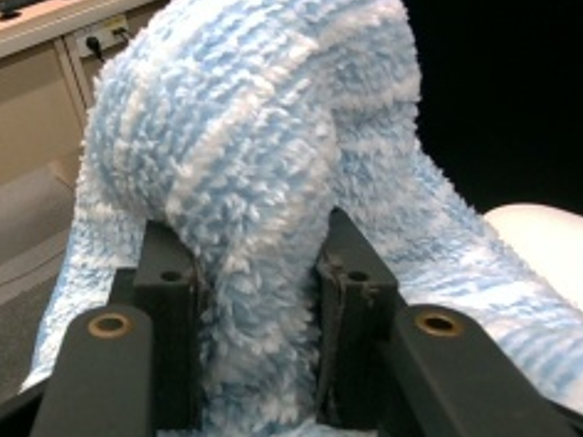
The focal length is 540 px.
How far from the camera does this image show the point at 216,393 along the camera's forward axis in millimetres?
91

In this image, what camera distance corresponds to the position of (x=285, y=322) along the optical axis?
0.089 m

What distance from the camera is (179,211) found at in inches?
3.40

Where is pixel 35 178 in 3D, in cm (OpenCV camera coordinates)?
(-106.3, -16.4, 209.3)

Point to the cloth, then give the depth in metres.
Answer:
(260,117), 0.086 metres

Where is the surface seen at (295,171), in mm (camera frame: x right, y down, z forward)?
(0, -8, 86)

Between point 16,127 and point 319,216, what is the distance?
1.535 m

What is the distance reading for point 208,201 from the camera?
0.085 m

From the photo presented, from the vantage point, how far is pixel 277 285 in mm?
88

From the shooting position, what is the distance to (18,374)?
1286mm

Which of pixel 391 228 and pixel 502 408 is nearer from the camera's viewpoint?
pixel 502 408

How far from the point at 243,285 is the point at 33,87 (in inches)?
60.00

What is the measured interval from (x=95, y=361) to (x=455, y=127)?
127.0 centimetres

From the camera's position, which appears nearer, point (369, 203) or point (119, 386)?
point (119, 386)

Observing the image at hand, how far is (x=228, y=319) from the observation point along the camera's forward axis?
0.287 ft

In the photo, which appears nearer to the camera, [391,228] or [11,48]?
[391,228]

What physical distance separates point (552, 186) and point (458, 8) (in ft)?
1.324

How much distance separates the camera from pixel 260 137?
0.086 m
